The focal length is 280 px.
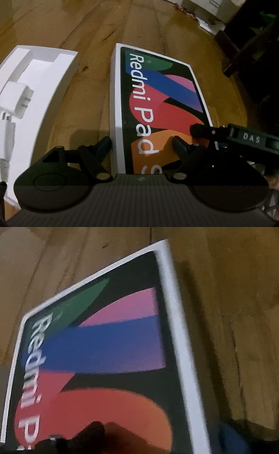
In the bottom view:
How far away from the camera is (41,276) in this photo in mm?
478

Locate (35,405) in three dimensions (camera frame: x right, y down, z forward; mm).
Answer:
(-74, 45, 187)

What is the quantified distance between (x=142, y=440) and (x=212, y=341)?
0.334ft

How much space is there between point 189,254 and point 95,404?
18.3 cm

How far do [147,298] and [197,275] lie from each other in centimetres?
8.8

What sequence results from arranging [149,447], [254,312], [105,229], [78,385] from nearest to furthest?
1. [149,447]
2. [78,385]
3. [254,312]
4. [105,229]

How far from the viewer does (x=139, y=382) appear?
0.491 ft

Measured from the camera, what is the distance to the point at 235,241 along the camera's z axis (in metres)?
0.242

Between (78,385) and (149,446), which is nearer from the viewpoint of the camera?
(149,446)

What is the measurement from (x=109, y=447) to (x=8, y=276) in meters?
0.606

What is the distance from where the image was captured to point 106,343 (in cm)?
17.9

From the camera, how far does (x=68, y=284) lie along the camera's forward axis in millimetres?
390

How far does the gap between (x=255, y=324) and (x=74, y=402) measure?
13.4 cm

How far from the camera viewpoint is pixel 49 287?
42.9 centimetres

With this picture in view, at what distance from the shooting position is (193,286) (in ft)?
0.806

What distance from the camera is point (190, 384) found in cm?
13.3

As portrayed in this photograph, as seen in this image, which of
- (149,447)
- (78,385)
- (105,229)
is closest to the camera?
(149,447)

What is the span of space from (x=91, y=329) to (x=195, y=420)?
0.341 feet

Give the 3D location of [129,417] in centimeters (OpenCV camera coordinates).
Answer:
(-0.6, 3.9, 14.2)

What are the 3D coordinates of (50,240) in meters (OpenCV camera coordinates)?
(-0.194, -0.218, 0.561)

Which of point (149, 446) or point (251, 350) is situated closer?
point (149, 446)

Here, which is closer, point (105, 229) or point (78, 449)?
point (78, 449)

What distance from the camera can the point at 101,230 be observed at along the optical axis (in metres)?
0.428
